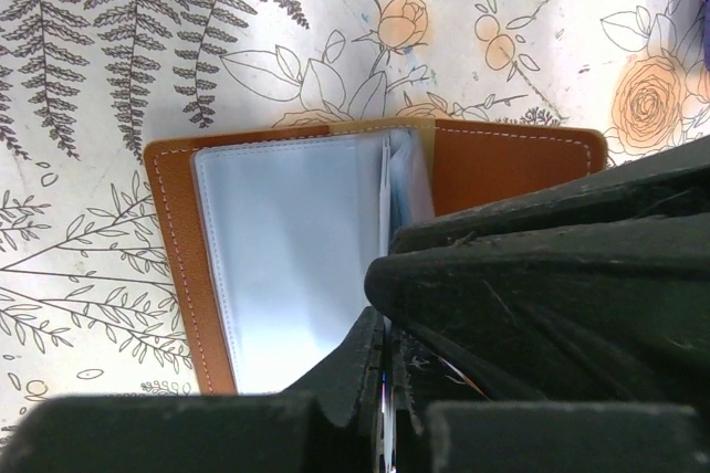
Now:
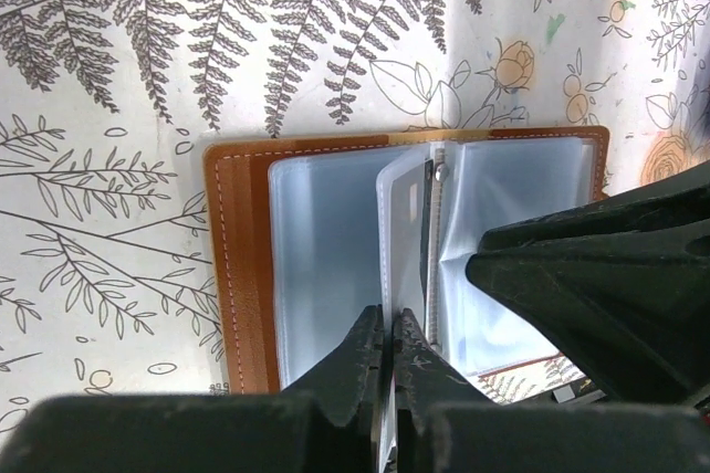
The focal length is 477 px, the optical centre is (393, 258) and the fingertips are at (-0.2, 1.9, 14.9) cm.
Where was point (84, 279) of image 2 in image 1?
out of view
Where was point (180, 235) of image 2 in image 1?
[71, 258]
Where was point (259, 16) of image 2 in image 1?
[85, 38]
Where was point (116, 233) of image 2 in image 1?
[10, 265]
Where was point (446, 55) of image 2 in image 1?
[310, 30]
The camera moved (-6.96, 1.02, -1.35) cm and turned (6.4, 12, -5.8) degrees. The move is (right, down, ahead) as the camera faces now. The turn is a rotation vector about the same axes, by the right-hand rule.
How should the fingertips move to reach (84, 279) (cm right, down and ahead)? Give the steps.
Match in image 1: out of view, so can't triangulate
Depth ≈ 13.0 cm
Right of the camera = (x - centre x) · depth / focal length = (84 - 393) · 13.0 / 477 = -8.4 cm
Down from the camera = (y - centre y) · depth / focal length = (279 - 258) · 13.0 / 477 = 0.6 cm
From the fingertips = (right, down, depth) - fingertips = (-8.4, 0.6, 13.0) - (-0.2, 1.9, 14.9) = (-8.2, -1.3, -1.9) cm
Between the fingers? no
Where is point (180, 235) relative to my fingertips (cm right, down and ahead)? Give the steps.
Match in image 1: (71, 258)
Lens distortion: small
Without the rotation = (71, 258) rotated by (-6.4, -12, 5.8) degrees = (-103, 272)
Parallax in x = -103 - 180 = -283 px
Pixels from centre = -103 - 393 = -496 px
Depth = (focal length · move right - pixels from centre · move ahead) / parallax = (477 · (-6.96) - (-496) · (-1.35)) / (-283) = (-3319.92 - 669.6) / (-283) = -3989.52 / (-283) = 14.1 cm
Right of the camera = (x - centre x) · depth / focal length = (180 - 393) · 14.1 / 477 = -6.3 cm
Down from the camera = (y - centre y) · depth / focal length = (235 - 258) · 14.1 / 477 = -0.7 cm
From the fingertips = (right, down, depth) - fingertips = (-6.3, -0.7, 14.1) - (-0.2, 1.9, 14.9) = (-6.1, -2.6, -0.8) cm
Between the fingers? no
